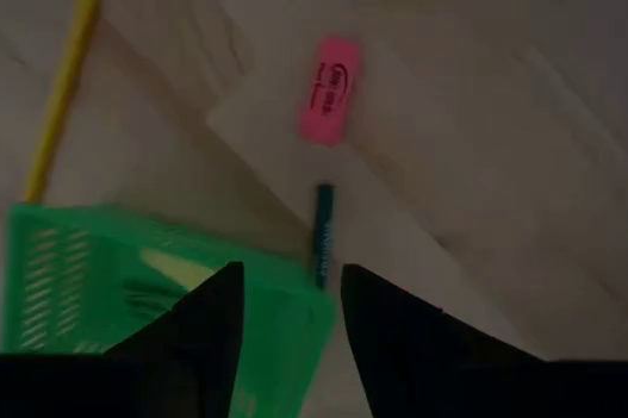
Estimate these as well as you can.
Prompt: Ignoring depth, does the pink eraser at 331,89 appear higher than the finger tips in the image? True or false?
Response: True.

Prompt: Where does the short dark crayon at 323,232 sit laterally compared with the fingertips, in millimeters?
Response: Best guess: 22 mm right.

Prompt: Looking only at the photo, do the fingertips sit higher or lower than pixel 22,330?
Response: In the photo, the fingertips appear higher than pixel 22,330.

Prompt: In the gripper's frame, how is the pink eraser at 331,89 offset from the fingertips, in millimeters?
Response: Move 23 mm right, 50 mm up and 110 mm forward.

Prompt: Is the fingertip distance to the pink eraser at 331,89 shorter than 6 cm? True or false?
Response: False.

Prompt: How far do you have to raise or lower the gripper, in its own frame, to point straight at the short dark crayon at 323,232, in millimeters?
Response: Move 26 mm down.

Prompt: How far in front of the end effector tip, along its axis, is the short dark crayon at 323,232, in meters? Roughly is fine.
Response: 0.10 m or so.

